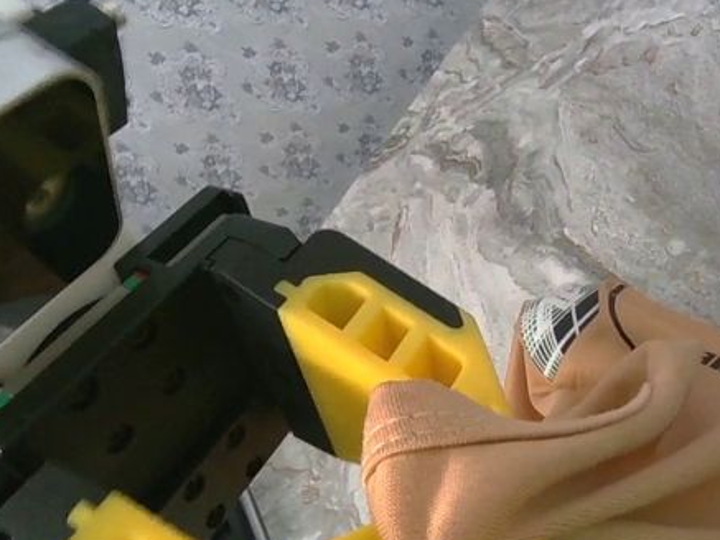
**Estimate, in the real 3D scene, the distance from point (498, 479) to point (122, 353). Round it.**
3 inches

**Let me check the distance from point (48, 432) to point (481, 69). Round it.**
22 inches

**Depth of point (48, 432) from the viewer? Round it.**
5 inches

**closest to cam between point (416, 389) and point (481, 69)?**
point (416, 389)

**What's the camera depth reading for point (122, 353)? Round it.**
5 inches

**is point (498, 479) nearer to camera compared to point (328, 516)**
yep

